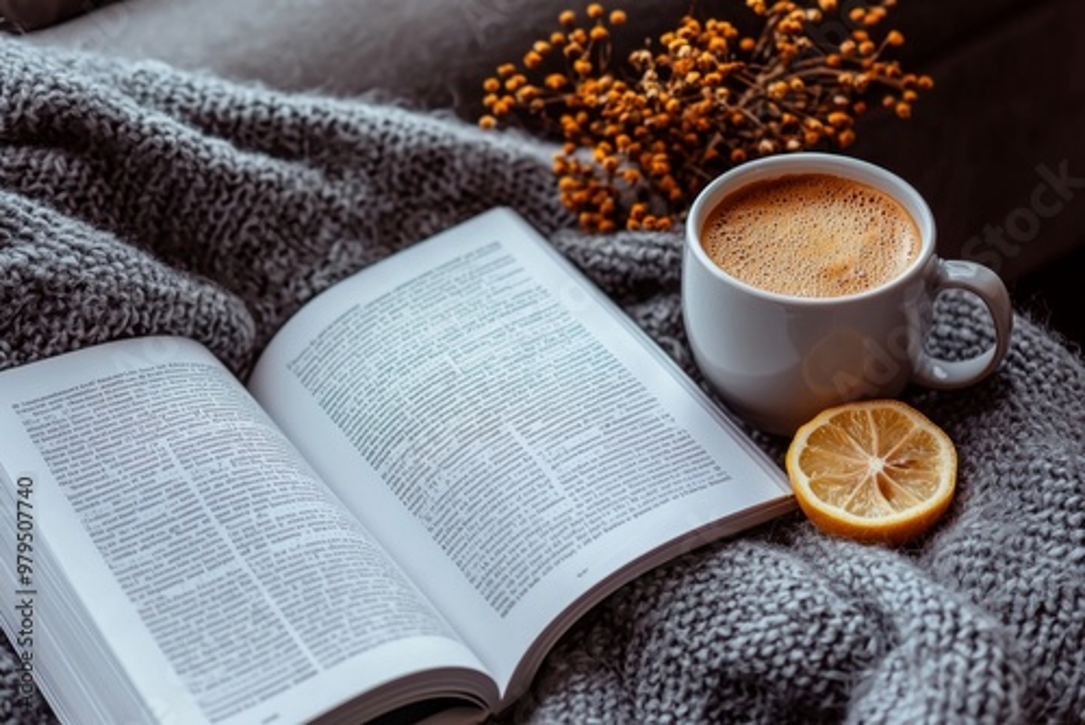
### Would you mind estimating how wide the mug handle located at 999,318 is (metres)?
0.028

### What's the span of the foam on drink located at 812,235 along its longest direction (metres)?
0.076

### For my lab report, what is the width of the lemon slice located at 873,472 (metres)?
0.057

